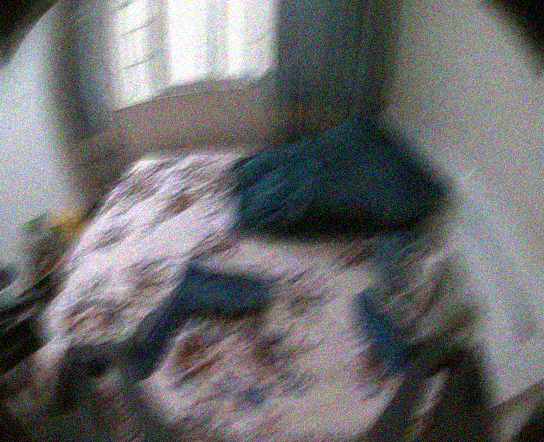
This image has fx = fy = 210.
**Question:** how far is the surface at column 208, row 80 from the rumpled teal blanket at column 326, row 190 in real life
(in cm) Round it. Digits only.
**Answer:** 136

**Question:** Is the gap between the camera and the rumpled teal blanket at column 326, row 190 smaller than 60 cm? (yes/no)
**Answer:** No.

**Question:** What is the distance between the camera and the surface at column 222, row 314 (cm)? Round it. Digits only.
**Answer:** 63

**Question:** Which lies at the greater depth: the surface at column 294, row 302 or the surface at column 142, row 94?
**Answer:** surface at column 142, row 94

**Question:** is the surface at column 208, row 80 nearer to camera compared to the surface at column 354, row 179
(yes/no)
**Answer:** No.

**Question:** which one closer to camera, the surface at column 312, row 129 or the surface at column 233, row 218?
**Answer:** surface at column 233, row 218

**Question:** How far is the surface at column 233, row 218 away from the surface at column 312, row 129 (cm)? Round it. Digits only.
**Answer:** 104

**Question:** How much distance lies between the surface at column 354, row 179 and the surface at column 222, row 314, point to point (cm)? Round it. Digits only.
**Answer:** 80

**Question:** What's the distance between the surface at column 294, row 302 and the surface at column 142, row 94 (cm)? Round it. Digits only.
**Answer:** 213

